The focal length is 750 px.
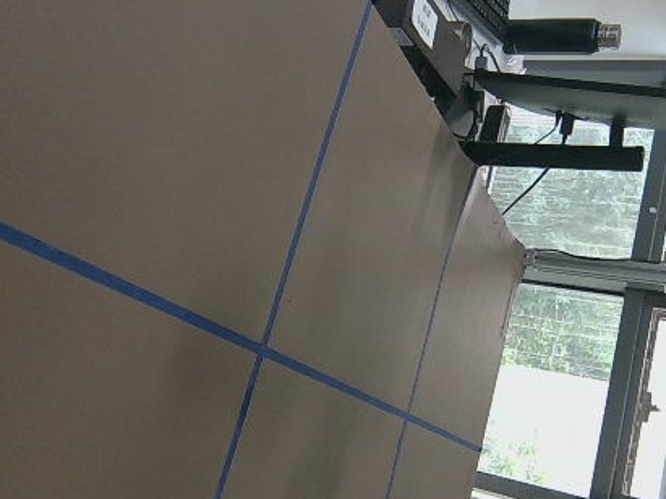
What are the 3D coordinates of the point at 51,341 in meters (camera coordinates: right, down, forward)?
(-0.187, 0.061, 0.512)

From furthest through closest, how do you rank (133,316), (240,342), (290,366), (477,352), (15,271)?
(477,352)
(290,366)
(240,342)
(133,316)
(15,271)

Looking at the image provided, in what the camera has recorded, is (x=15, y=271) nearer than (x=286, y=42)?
Yes

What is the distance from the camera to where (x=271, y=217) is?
0.715 m

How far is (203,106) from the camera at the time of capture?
2.018 ft

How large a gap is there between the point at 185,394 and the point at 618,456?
230.4cm

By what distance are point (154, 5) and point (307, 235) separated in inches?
11.24

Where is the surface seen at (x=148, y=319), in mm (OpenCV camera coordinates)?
(-142, 55, 590)

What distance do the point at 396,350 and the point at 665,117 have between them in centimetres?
51.4

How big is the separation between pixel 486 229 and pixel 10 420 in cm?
90.5

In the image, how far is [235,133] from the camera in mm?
655

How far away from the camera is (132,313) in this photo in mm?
574

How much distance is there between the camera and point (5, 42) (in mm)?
461

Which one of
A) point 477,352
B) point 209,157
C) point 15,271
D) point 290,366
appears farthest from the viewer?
point 477,352

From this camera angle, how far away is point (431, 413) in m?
1.132

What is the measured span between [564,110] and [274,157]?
2.026 feet

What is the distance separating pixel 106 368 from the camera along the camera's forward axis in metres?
0.557

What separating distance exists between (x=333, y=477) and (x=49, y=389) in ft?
1.466

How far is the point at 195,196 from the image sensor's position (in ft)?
2.033

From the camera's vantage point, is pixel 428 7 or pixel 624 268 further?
pixel 624 268

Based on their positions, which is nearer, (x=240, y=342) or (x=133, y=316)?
(x=133, y=316)

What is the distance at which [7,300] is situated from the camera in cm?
48.0

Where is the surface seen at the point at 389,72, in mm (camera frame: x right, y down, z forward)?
(67, -208, 888)
